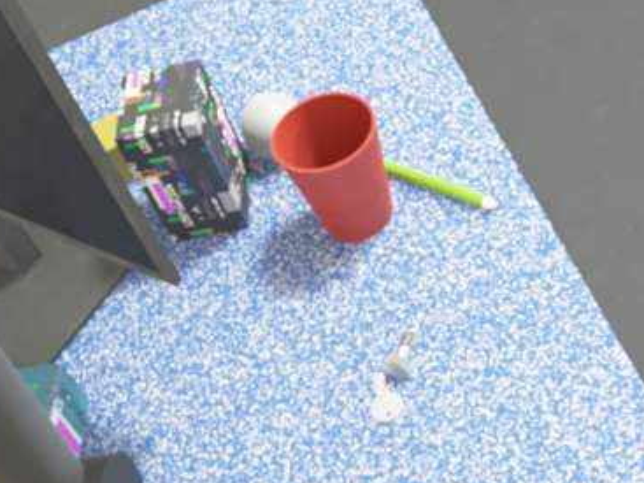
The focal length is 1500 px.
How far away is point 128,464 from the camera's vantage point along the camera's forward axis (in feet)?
3.218

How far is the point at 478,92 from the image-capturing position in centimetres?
220.8

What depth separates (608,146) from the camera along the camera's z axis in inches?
81.30

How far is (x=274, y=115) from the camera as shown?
1272 millimetres

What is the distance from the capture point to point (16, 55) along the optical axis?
92.4 centimetres

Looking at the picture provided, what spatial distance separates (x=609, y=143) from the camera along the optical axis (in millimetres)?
2068

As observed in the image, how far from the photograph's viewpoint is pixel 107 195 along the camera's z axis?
101.4 centimetres

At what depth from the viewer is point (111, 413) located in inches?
46.64

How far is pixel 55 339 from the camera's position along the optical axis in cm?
123.9
